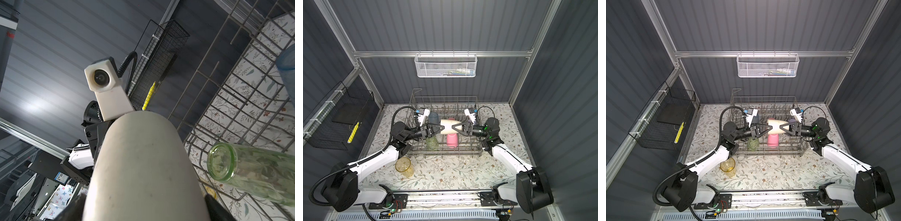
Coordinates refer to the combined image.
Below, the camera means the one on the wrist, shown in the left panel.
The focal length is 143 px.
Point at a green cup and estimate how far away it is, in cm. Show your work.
Location: (261, 172)
Edges: (256, 196), (268, 150)
Size in the image = √((268 − 256)² + (196 − 150)²) = 48 px
True size ≈ 7.1 cm
Depth = focal length × true size / size in the image = 143 × 7.1 / 48 = 21.2 cm
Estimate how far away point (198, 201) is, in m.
0.066
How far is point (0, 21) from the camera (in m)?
1.594
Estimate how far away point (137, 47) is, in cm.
67.2
